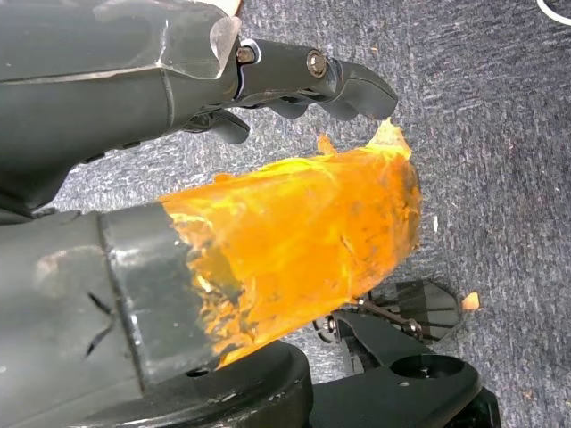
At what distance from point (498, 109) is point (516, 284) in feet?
0.859

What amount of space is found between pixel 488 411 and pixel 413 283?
40.3 centimetres

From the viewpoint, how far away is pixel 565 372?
52.8 cm

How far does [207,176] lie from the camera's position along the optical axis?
80.1 centimetres

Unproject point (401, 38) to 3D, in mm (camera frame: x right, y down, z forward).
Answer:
(193, -293, 633)

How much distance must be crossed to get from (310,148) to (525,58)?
36.0cm

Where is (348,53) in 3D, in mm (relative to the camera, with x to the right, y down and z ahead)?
(112, -287, 678)

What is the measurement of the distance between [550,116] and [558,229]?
0.528ft

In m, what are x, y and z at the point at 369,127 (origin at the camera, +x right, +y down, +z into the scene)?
(0.144, -0.148, 0.649)

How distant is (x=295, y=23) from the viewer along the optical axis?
72.3cm

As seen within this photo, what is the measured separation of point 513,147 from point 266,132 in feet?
1.389

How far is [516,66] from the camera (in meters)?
0.549

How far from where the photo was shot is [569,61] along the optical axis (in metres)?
0.518

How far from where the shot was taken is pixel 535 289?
1.778ft

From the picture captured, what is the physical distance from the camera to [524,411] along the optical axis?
55.0 centimetres

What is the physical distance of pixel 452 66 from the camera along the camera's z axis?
59.4 cm

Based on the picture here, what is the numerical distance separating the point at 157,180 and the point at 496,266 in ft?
2.243

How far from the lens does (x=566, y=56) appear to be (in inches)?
20.46
